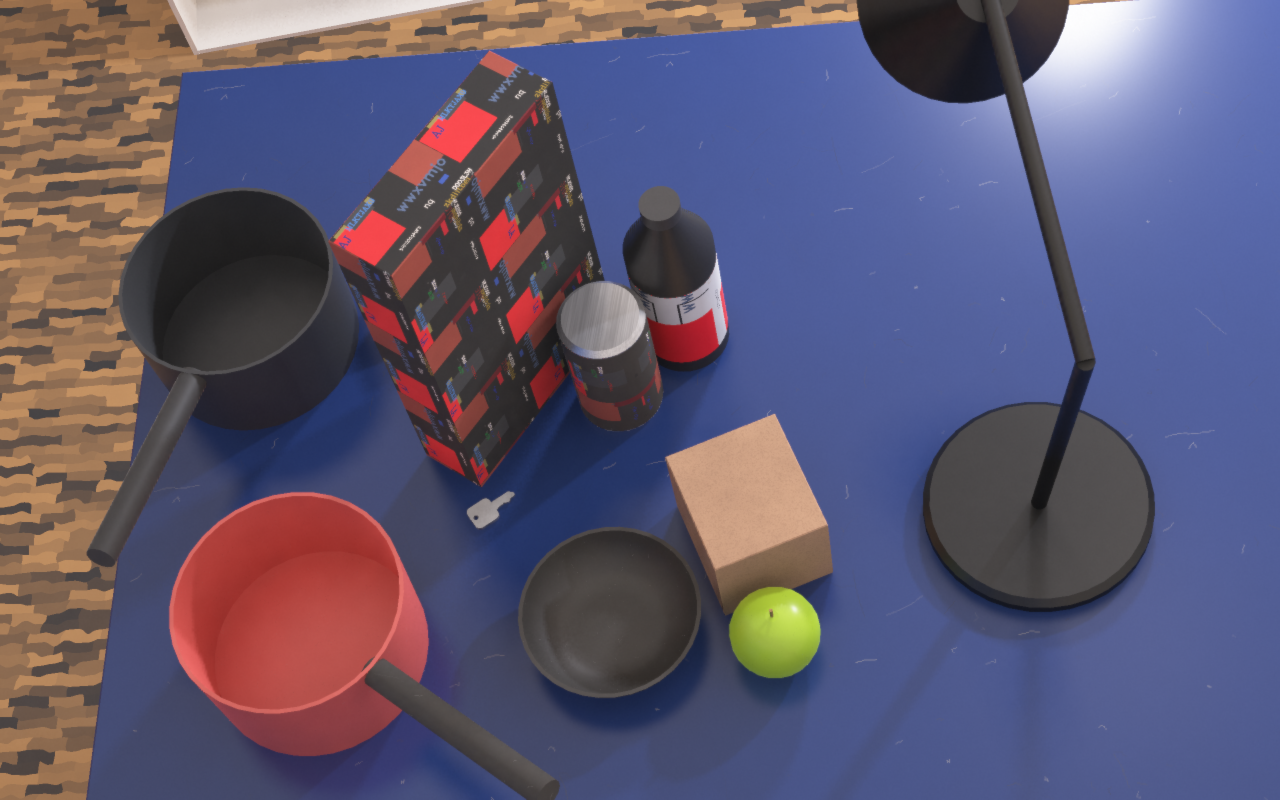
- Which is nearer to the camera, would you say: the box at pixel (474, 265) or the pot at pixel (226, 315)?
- the box
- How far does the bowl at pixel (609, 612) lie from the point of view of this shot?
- approx. 1.58 m
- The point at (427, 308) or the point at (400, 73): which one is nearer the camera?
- the point at (427, 308)
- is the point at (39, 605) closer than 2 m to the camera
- no
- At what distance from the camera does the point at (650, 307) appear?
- approx. 1.60 m
